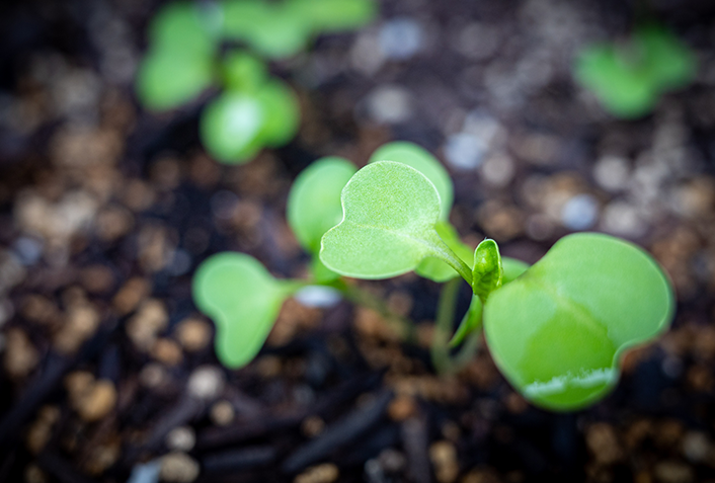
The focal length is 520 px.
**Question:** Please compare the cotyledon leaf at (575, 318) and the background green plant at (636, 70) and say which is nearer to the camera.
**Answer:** the cotyledon leaf

